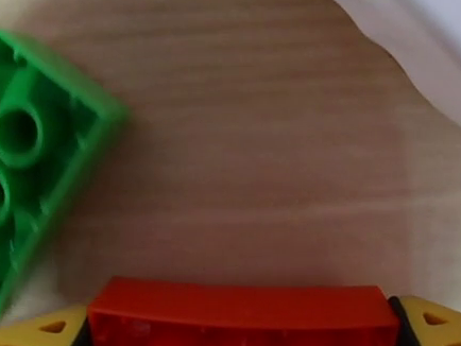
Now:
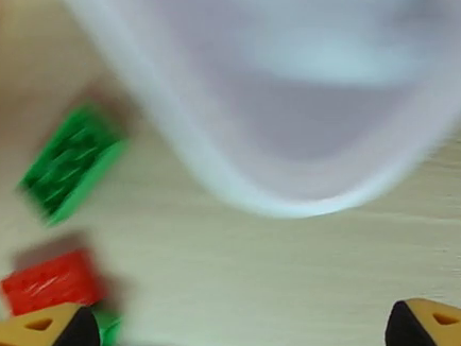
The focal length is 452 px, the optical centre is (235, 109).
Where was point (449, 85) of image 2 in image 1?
out of view
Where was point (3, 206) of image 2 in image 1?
out of view
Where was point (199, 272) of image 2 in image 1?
out of view
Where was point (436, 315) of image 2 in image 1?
on the gripper
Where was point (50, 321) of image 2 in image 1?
on the gripper
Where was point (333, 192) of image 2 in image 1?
out of view
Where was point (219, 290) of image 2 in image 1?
out of view
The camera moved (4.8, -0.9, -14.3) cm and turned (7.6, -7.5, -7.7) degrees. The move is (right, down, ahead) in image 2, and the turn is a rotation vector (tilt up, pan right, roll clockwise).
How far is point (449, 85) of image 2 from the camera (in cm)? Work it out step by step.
Same point in image 1: out of view, so can't triangulate
Estimated depth ~ 17.6 cm
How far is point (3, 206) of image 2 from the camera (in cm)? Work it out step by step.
Same point in image 1: out of view, so can't triangulate
Estimated depth ~ 25.6 cm
